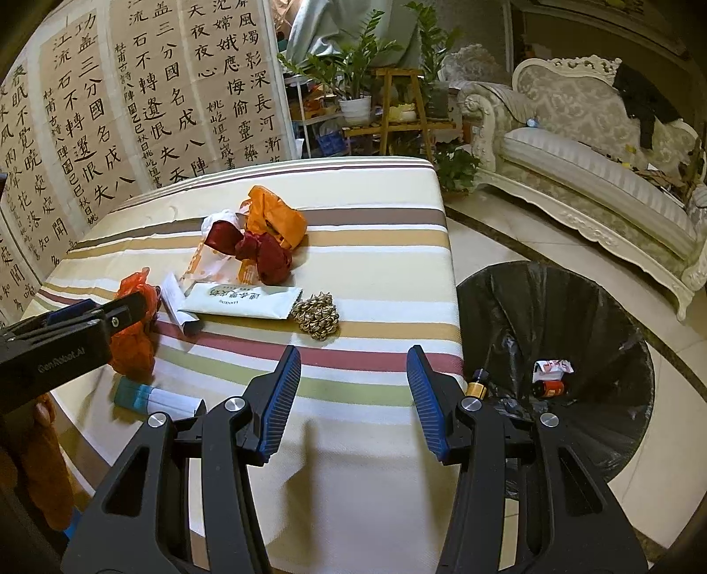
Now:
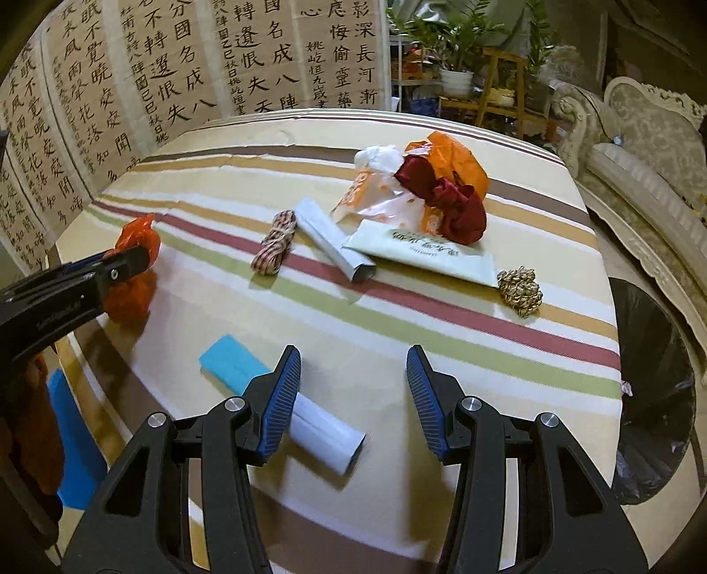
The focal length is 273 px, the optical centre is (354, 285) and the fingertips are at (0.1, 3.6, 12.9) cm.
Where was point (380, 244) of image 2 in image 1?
[199, 302]
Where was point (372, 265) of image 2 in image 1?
[196, 320]
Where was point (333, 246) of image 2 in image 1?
[173, 311]
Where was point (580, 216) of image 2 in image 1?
[429, 216]
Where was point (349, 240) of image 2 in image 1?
[182, 304]
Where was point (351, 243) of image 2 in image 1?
[182, 306]
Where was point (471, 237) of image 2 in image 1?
[276, 276]
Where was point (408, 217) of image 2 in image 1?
[231, 272]
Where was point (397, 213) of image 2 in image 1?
[222, 271]
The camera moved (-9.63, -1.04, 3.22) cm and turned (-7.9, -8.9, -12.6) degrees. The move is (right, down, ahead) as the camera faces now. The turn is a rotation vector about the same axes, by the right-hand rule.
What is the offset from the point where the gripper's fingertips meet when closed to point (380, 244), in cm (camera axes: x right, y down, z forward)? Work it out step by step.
Same point in image 1: (199, 302)
Lens distortion: too large to triangulate
Estimated depth ≈ 15.8 cm
Right of the camera = (x - centre x) × depth / focal length = (380 - 354) × 15.8 / 273 = 1.5 cm
Down from the camera = (y - centre y) × depth / focal length = (244 - 285) × 15.8 / 273 = -2.4 cm
Offset = (right, down, depth) - fingertips = (1.5, -2.4, 15.8) - (0.1, 3.6, 12.9) = (1.4, -6.0, 2.9) cm
Between the fingers? no
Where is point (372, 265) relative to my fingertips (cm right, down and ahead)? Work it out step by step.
Same point in image 1: (196, 320)
Lens distortion: too large to triangulate
Estimated depth ≈ 15.6 cm
Right of the camera = (x - centre x) × depth / focal length = (372 - 354) × 15.6 / 273 = 1.0 cm
Down from the camera = (y - centre y) × depth / focal length = (265 - 285) × 15.6 / 273 = -1.1 cm
Offset = (right, down, depth) - fingertips = (1.0, -1.1, 15.6) - (0.1, 3.6, 12.9) = (0.9, -4.7, 2.7) cm
Between the fingers? no
